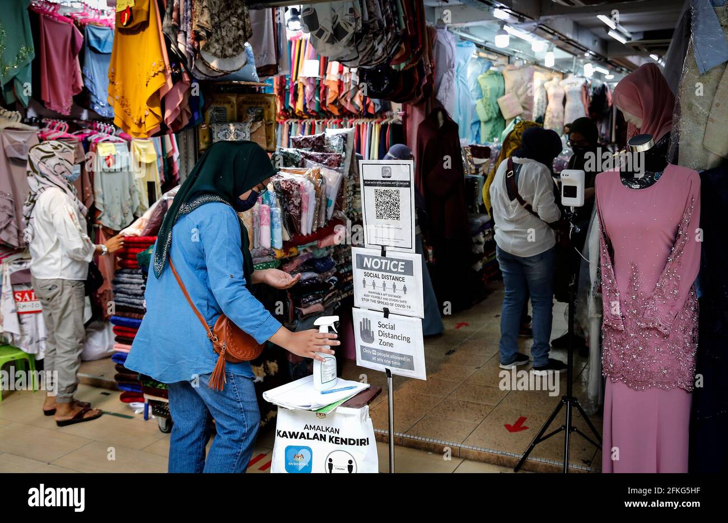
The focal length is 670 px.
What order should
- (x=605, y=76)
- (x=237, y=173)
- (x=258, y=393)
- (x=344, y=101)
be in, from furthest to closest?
(x=605, y=76) → (x=344, y=101) → (x=258, y=393) → (x=237, y=173)

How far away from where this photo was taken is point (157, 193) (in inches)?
235

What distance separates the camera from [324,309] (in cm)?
448

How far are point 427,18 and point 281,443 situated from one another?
18.6 ft

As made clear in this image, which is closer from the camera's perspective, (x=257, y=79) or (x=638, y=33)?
(x=257, y=79)

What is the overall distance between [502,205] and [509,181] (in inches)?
7.7

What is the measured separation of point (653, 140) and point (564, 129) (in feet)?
17.3

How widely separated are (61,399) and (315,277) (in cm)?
187

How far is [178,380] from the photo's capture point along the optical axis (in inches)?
103

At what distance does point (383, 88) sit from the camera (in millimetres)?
5359

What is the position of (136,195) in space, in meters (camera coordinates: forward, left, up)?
(5.73, 1.96, 0.56)

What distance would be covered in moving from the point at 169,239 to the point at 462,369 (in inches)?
117

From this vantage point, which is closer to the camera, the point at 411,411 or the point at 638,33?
the point at 411,411

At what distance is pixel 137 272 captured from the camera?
14.2ft

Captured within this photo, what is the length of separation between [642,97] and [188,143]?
9.39 feet

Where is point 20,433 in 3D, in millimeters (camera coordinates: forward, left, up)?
(4277, 2205, -1100)

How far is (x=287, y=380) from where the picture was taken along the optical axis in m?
4.19

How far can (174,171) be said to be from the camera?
20.2ft

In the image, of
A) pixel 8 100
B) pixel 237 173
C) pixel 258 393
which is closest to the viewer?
pixel 237 173

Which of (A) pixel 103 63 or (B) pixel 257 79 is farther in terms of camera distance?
(A) pixel 103 63

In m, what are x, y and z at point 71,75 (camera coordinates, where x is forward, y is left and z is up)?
(5.36, 2.35, 1.50)

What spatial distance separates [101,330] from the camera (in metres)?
5.59

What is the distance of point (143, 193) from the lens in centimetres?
582
